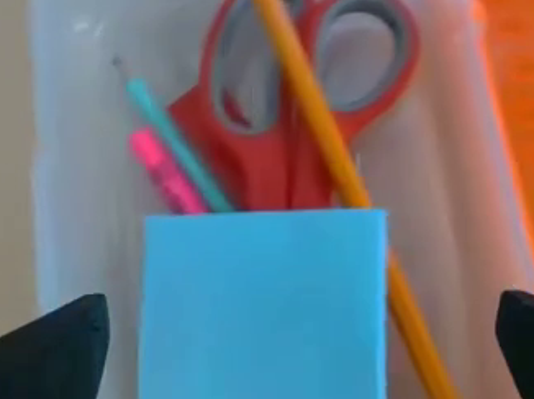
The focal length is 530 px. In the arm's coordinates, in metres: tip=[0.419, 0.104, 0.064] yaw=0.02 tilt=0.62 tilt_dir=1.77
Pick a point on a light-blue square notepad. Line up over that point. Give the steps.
Light-blue square notepad: pixel (262, 304)
Spot straight below the gripper: (315, 324)
Gap right in the image ≈ -0.014 m
Gap up in the image ≈ 0.005 m
Image right, in the arm's axes = (cos(yaw), sin(yaw)) = (cos(0.02), sin(0.02)) = (1.000, 0.020)
Image up, in the arm's axes = (-sin(yaw), cos(yaw)) = (-0.020, 1.000)
Move = gap right · image right + gap up · image up = -0.014 · (1.000, 0.020) + 0.005 · (-0.020, 1.000) = (-0.014, 0.005) m
Goal = tip + move = (0.419, 0.104) + (-0.014, 0.005) = (0.405, 0.109) m
Length of the move = √((-0.014)² + 0.005²) = 0.015 m
Lined up before the move (within 0.02 m)? 0.015 < 0.02, so yes
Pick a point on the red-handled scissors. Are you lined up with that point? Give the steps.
Red-handled scissors: pixel (259, 154)
Spot straight below the gripper: (315, 324)
Gap right in the image ≈ -0.018 m
Gap up in the image ≈ 0.055 m
Image right, in the arm's axes = (cos(yaw), sin(yaw)) = (cos(0.02), sin(0.02)) = (1.000, 0.020)
Image up, in the arm's axes = (-sin(yaw), cos(yaw)) = (-0.020, 1.000)
Move = gap right · image right + gap up · image up = -0.018 · (1.000, 0.020) + 0.055 · (-0.020, 1.000) = (-0.019, 0.055) m
Goal = tip + move = (0.419, 0.104) + (-0.019, 0.055) = (0.400, 0.159) m
Length of the move = √((-0.019)² + 0.055²) = 0.058 m
Lined up (within 0.02 m)? 0.058 ≥ 0.02, so no
